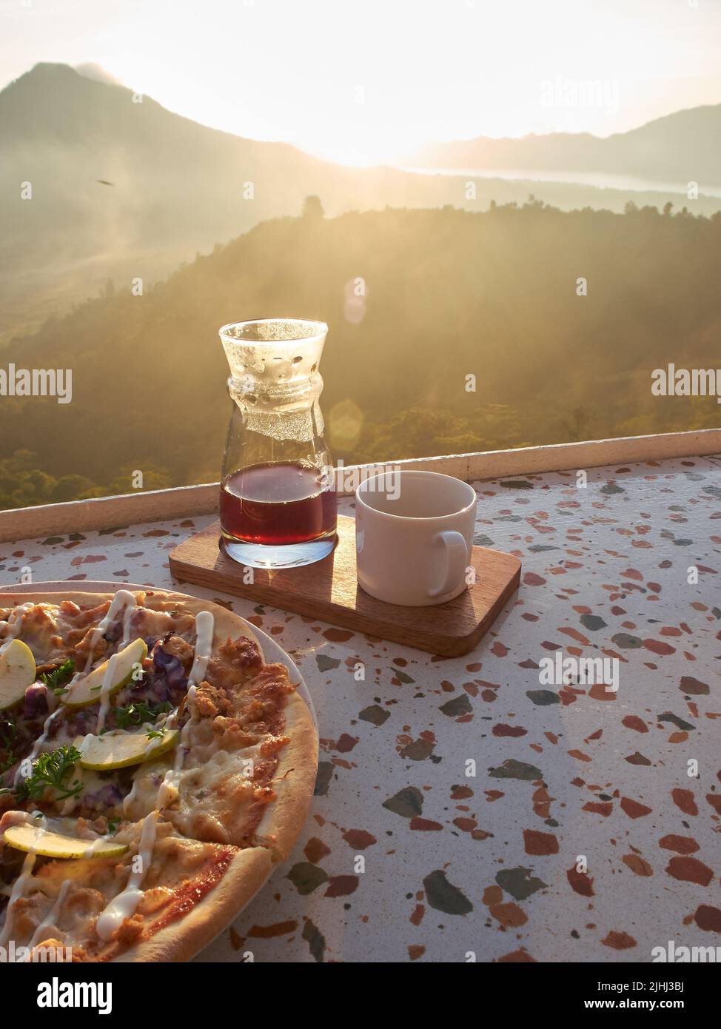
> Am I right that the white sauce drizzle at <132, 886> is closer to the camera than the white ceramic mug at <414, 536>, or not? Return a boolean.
True
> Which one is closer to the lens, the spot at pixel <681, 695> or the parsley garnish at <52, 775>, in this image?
The parsley garnish at <52, 775>
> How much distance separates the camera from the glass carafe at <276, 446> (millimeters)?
713 mm
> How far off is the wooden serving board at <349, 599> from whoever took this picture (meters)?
0.659 m
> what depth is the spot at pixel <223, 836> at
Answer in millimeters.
486 mm
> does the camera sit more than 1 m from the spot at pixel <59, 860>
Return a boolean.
False
